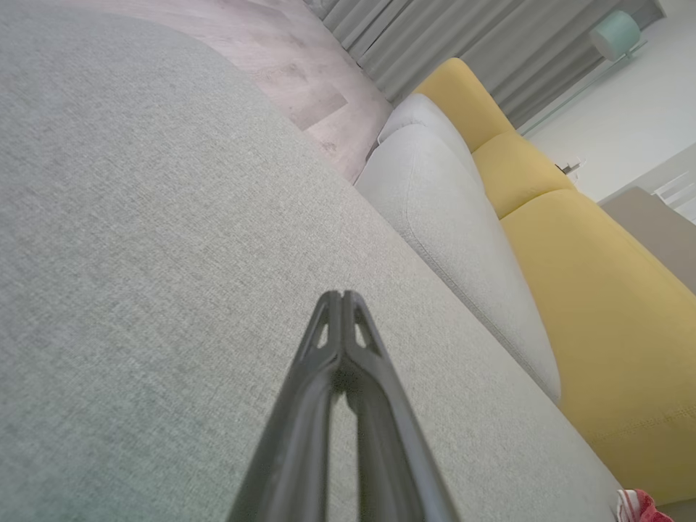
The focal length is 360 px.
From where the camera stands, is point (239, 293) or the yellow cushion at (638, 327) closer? Closer: point (239, 293)
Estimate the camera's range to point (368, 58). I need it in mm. Approximately 3263 millimetres.
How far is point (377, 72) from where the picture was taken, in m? Around 3.312 metres.
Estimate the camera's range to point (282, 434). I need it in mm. It's about 59 millimetres away.
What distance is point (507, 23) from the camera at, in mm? About 2976 millimetres.
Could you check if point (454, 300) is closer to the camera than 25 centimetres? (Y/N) N.
